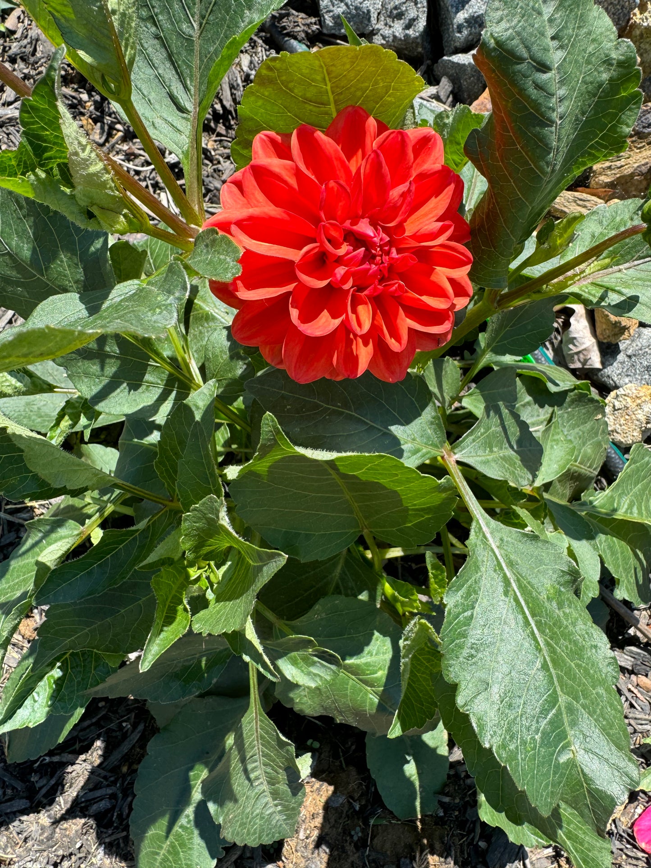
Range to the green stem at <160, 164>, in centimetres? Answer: 32.4 cm
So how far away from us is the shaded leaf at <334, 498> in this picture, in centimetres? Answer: 36.1 cm
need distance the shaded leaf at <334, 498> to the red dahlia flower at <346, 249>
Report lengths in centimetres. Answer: 10.6 cm
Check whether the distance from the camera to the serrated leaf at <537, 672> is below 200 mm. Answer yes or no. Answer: no
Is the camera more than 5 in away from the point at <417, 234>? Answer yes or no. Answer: yes
